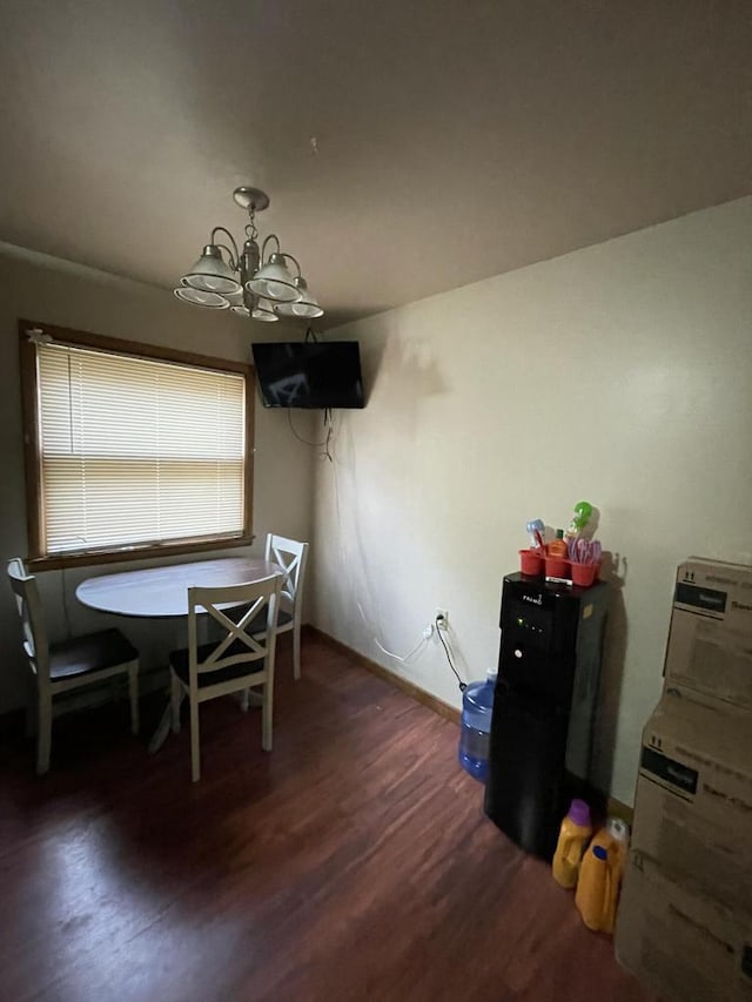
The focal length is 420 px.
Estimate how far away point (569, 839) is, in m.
1.497
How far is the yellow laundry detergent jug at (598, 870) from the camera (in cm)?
138.0
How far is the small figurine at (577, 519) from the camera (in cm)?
177.5
